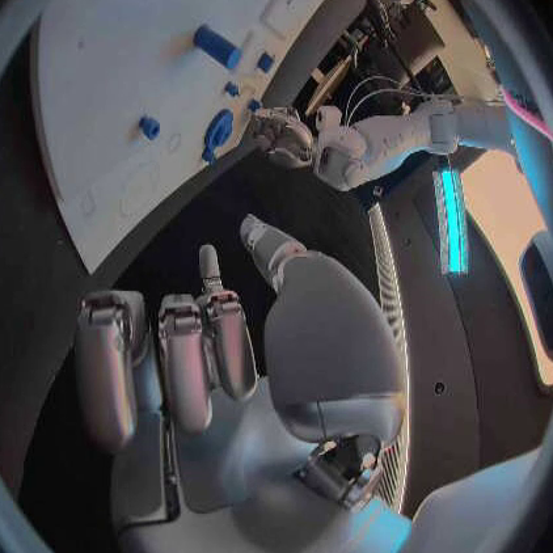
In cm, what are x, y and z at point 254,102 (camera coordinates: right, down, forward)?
(-3.5, -26.2, 26.8)

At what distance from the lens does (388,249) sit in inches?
76.18

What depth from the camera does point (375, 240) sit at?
7.241ft

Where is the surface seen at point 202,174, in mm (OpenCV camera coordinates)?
(-156, -177, 332)

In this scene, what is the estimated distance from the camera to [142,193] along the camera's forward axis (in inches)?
6.43

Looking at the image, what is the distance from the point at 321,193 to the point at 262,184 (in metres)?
0.762

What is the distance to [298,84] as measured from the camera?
1.508 ft

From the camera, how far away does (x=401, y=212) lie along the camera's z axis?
1979 millimetres

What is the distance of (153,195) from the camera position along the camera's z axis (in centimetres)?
19.3

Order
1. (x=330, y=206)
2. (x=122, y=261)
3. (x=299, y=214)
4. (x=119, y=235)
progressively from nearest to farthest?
1. (x=119, y=235)
2. (x=122, y=261)
3. (x=299, y=214)
4. (x=330, y=206)

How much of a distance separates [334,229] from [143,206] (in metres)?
1.660

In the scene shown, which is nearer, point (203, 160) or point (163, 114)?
point (163, 114)

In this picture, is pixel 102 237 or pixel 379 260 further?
pixel 379 260

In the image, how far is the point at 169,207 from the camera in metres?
0.279

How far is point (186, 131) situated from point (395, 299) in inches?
76.61

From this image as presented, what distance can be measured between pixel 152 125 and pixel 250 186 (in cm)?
112.5

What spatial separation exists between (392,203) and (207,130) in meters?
2.759

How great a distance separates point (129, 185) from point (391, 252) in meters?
2.340

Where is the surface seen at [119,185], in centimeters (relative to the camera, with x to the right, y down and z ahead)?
(-14.9, -7.2, 11.8)

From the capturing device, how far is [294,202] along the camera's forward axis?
4.498 ft

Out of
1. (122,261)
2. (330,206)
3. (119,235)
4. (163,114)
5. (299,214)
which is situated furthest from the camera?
(330,206)

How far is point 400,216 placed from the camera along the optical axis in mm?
1979

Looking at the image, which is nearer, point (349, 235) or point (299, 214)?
point (299, 214)
